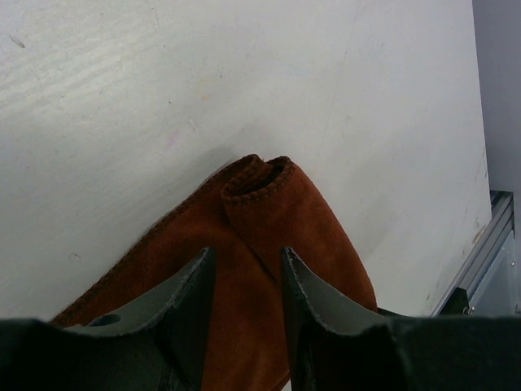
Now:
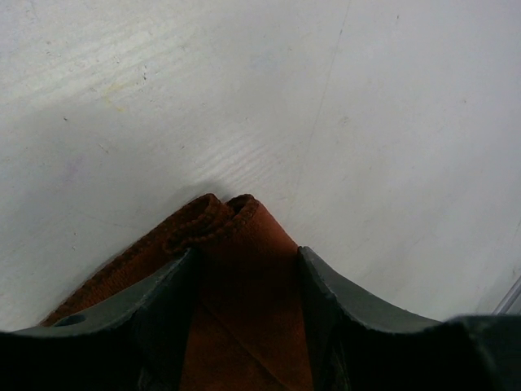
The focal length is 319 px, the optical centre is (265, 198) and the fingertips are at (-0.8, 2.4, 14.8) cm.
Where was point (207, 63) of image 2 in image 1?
[261, 68]
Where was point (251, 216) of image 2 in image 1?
[289, 179]
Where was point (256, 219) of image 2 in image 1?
[293, 181]
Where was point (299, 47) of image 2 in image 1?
[319, 61]
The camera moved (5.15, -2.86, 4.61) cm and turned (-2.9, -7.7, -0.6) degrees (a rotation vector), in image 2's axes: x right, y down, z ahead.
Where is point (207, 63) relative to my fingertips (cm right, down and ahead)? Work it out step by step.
Match in image 1: (261, 68)
Lens distortion: small
Without the rotation = (261, 68) rotated by (2.9, 7.7, 0.6) degrees = (306, 48)
Disparity in x = 306 - 207 = 99 px
Pixels from centre = 306 - 265 = 41 px
Depth = (focal length * move right - pixels from centre * move ahead) / disparity = (319 * 5.15 - 41 * 4.61) / 99 = (1642.85 - 189.01) / 99 = 1453.84 / 99 = 14.7 cm
Right of the camera = (x - centre x) * depth / focal length = (207 - 265) * 14.7 / 319 = -2.7 cm
Down from the camera = (y - centre y) * depth / focal length = (63 - 198) * 14.7 / 319 = -6.2 cm
From the fingertips = (right, down, depth) - fingertips = (-2.7, -6.2, 14.7) - (-0.8, 2.4, 14.8) = (-1.9, -8.6, -0.1) cm
Between the fingers? no
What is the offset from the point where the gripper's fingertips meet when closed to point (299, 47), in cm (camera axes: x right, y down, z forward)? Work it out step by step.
Match in image 1: (319, 61)
Lens distortion: small
Without the rotation = (319, 61) rotated by (2.9, 7.7, 0.6) degrees = (368, 37)
Disparity in x = 368 - 299 = 69 px
Pixels from centre = 368 - 265 = 103 px
Depth = (focal length * move right - pixels from centre * move ahead) / disparity = (319 * 5.15 - 103 * 4.61) / 69 = (1642.85 - 474.83) / 69 = 1168.02 / 69 = 16.9 cm
Right of the camera = (x - centre x) * depth / focal length = (299 - 265) * 16.9 / 319 = 1.8 cm
Down from the camera = (y - centre y) * depth / focal length = (47 - 198) * 16.9 / 319 = -8.0 cm
From the fingertips = (right, down, depth) - fingertips = (1.8, -8.0, 16.9) - (-0.8, 2.4, 14.8) = (2.6, -10.4, 2.1) cm
Between the fingers? no
